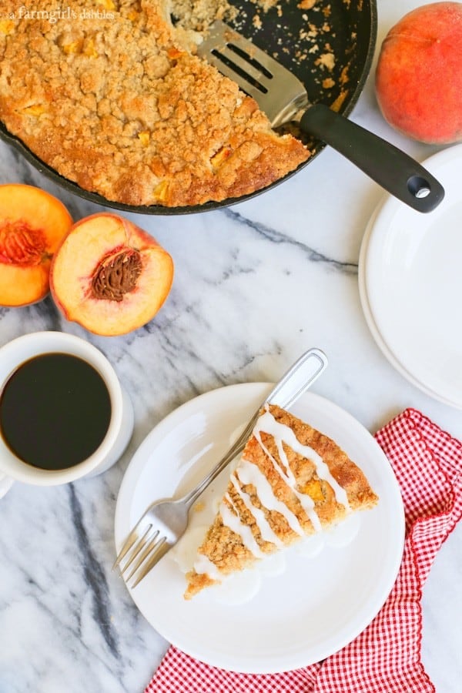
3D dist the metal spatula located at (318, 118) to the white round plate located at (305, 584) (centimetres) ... 30.0
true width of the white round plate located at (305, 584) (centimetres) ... 18.8
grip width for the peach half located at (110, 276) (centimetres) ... 7.3
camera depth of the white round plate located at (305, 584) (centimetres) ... 68.8
